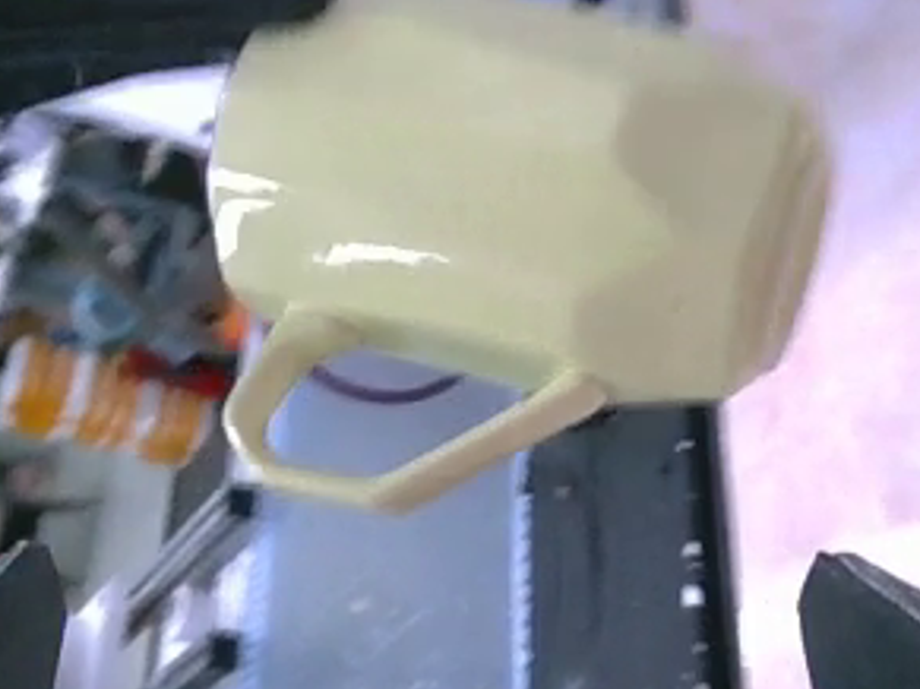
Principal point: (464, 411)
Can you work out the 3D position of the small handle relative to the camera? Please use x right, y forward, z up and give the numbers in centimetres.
(-3.3, 26.0, 1.5)
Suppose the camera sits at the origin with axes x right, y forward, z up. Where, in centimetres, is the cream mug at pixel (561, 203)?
(1.8, 23.0, 3.9)
